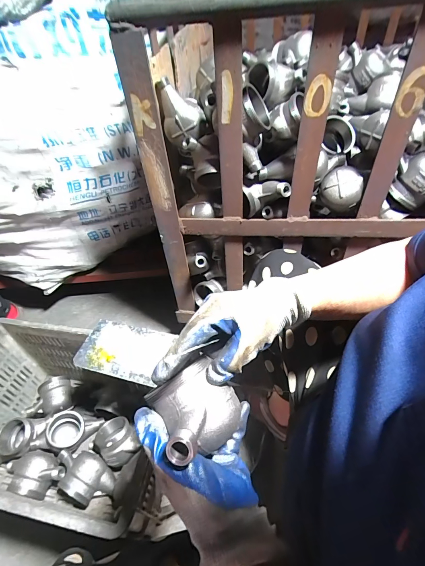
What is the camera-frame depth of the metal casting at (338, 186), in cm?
56.7
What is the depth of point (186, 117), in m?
0.562
